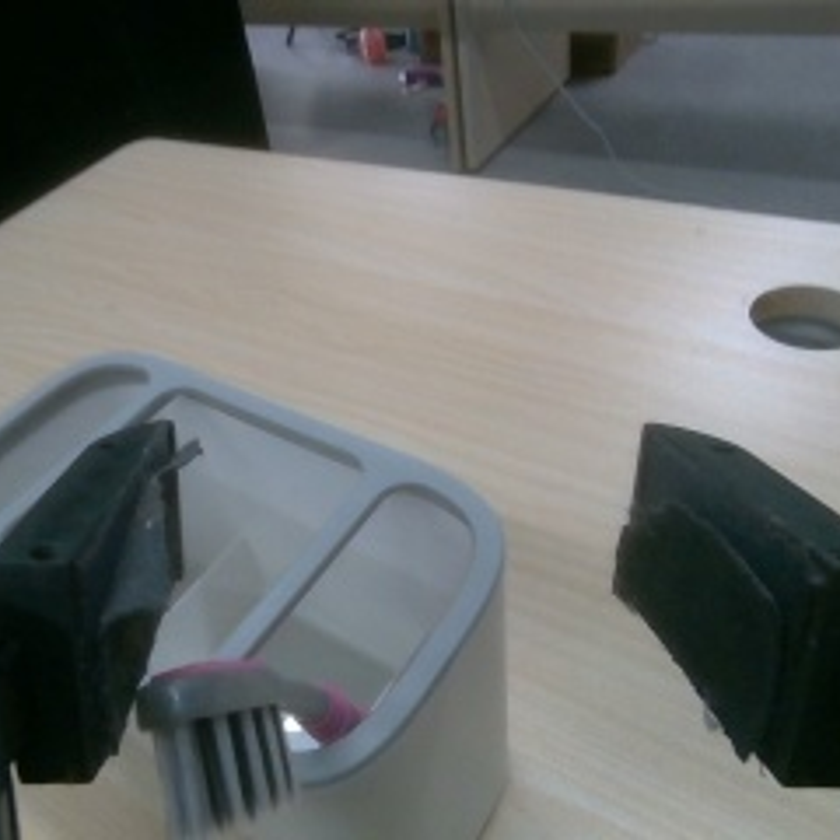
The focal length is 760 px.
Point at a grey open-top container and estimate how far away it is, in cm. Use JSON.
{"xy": [313, 551], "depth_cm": 16.5}
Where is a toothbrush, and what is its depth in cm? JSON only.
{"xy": [197, 757], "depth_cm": 9.0}
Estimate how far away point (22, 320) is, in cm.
48.0
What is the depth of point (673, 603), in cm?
8.7
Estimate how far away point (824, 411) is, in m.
0.31
